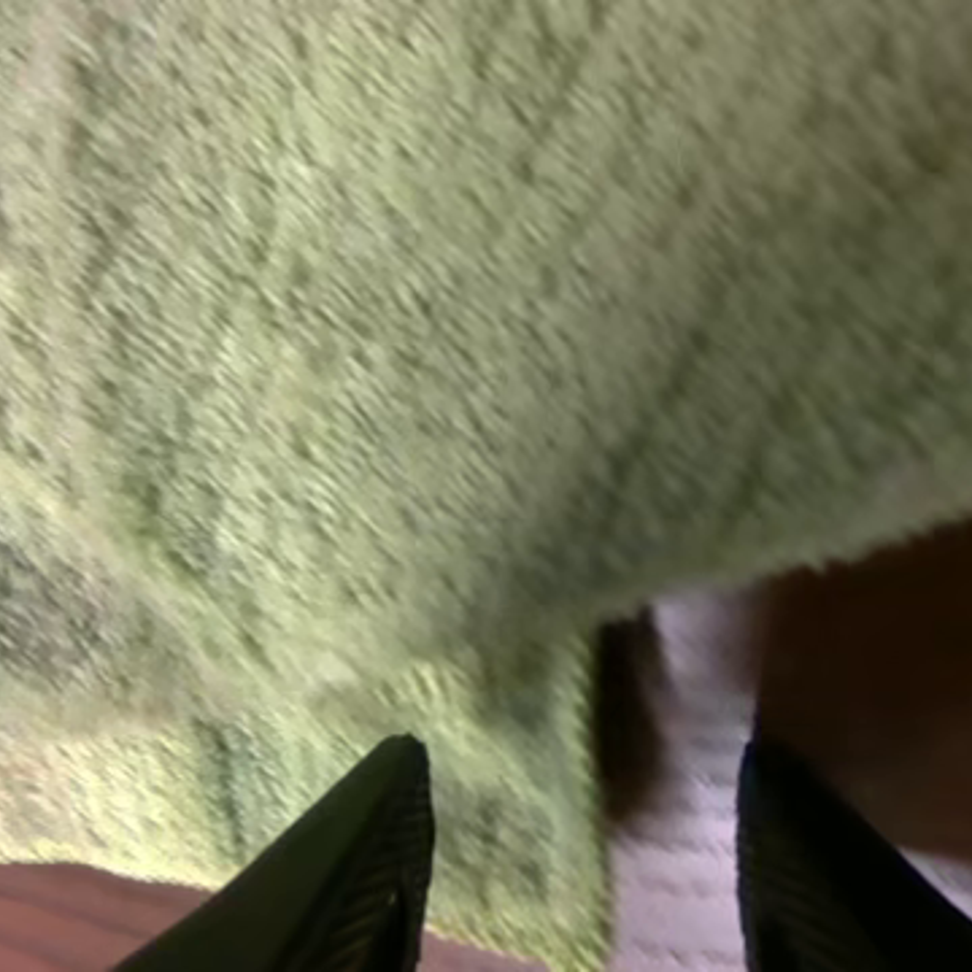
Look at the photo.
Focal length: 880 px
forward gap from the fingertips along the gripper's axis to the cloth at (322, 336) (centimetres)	2.0
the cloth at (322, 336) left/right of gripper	left
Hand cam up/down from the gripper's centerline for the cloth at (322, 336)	up
